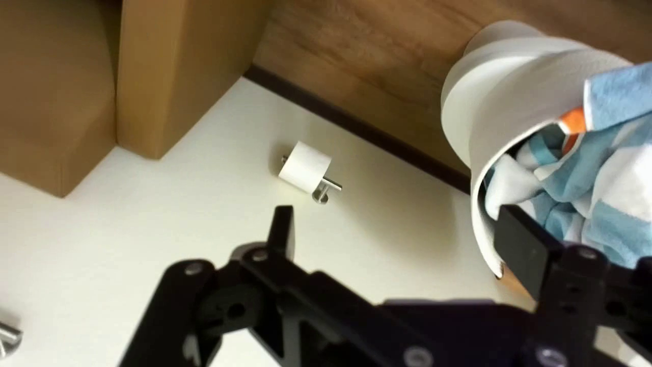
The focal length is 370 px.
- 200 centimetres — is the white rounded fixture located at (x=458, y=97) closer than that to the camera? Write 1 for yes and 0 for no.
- 1
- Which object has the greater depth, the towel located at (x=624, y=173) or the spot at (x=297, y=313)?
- The towel located at (x=624, y=173) sits farther back.
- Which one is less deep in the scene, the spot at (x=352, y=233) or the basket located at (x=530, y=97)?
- The basket located at (x=530, y=97) is closest.
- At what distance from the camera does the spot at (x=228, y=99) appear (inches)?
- Estimated at 47.3 inches.
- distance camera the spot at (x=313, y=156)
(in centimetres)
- Estimated at 100.3 centimetres.
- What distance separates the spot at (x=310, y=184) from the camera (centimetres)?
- I'd say 100.4 centimetres.
